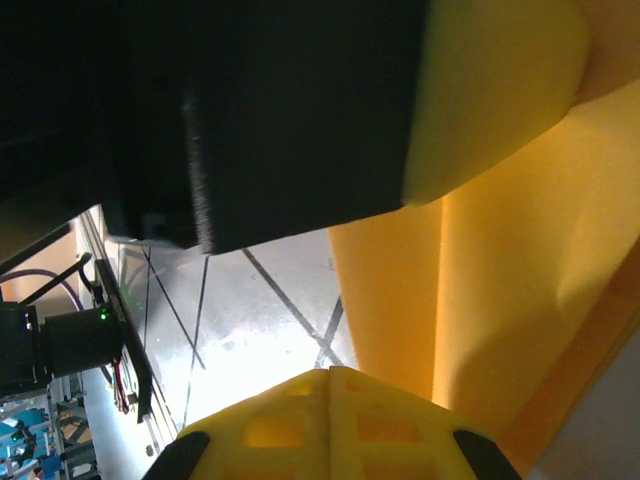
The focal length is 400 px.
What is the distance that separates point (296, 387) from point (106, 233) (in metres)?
0.047

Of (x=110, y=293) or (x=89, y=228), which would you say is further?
(x=89, y=228)

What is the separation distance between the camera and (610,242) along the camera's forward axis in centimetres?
6.9

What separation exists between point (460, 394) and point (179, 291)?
0.208 meters

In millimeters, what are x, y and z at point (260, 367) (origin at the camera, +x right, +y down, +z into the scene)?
(-27, 57, 181)

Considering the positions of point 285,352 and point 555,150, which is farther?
point 285,352

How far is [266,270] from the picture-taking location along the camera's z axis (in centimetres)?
16.6

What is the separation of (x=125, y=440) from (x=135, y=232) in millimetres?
531

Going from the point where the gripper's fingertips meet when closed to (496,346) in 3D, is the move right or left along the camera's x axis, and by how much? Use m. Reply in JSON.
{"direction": "right", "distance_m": 0.038}

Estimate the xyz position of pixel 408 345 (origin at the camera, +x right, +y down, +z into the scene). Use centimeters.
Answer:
(2.5, 2.8, 10.9)

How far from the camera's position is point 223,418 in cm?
6.8

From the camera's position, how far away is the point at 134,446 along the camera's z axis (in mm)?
445

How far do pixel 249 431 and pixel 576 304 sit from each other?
0.065m

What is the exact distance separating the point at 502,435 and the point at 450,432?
1.47 inches

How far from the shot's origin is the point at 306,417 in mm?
68

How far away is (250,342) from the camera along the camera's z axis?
0.186 m

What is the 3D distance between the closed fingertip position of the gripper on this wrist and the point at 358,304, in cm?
3.6

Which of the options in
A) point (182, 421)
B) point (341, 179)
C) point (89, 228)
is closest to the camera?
point (341, 179)

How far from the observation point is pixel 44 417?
3.297m

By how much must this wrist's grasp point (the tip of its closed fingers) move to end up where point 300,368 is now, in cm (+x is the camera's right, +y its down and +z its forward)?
(-1.0, 1.4, 6.1)

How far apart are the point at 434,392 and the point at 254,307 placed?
96mm

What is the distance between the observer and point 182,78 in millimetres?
50

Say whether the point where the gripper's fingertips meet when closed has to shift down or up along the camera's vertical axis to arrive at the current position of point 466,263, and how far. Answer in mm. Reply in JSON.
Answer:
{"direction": "up", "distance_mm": 30}

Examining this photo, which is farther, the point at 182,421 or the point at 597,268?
the point at 182,421

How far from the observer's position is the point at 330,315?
0.135 meters

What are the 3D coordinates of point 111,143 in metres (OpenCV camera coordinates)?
(-0.033, -0.016, 0.062)

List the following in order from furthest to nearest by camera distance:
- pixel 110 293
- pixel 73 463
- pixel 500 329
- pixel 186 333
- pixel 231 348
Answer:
pixel 73 463 → pixel 110 293 → pixel 186 333 → pixel 231 348 → pixel 500 329
